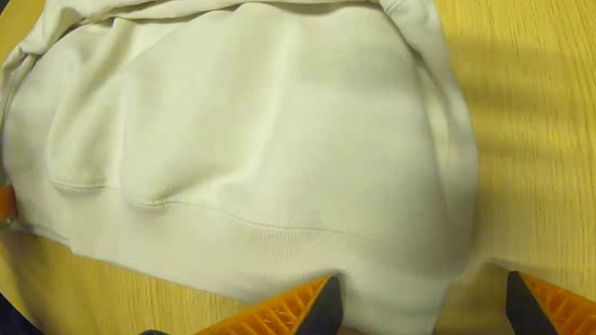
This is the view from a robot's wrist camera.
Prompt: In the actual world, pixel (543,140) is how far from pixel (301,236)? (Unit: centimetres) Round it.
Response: The distance is about 14 cm.

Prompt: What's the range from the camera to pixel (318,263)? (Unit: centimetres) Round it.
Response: About 16 cm.

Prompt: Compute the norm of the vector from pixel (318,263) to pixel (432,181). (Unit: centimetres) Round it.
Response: Close to 7 cm.

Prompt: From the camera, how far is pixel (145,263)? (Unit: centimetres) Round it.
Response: Depth: 19 cm.

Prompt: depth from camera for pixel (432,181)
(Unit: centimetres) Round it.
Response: Maybe 16 cm.

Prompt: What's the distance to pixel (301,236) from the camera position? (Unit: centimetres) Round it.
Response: Around 17 cm.

